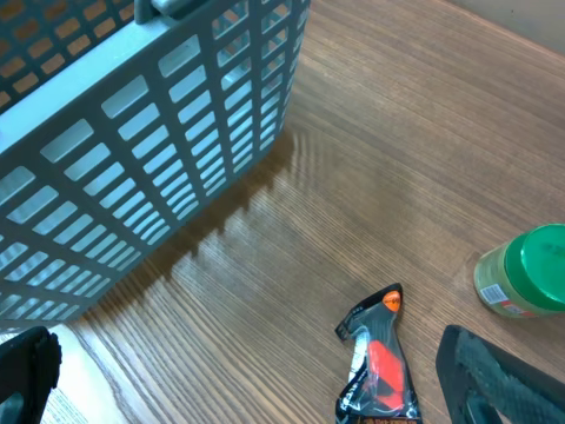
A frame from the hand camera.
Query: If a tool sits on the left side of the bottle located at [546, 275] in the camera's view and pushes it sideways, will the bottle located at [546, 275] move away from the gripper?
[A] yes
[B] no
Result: A
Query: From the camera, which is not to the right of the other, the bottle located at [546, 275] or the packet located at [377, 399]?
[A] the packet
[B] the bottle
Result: A
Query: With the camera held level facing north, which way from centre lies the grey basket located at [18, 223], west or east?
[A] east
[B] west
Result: B
